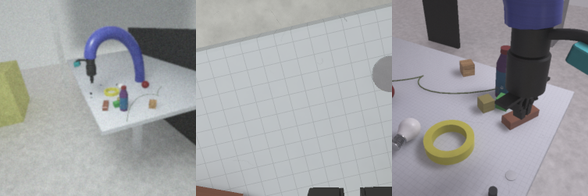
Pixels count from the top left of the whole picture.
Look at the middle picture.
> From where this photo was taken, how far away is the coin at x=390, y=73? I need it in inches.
about 9.8 in
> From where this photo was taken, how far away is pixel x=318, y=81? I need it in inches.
about 10.0 in
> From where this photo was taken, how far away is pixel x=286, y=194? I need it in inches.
about 10.8 in
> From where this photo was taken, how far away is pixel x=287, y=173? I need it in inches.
about 10.7 in
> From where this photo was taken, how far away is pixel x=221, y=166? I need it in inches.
about 10.7 in
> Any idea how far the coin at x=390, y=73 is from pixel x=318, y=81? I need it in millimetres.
about 44 mm
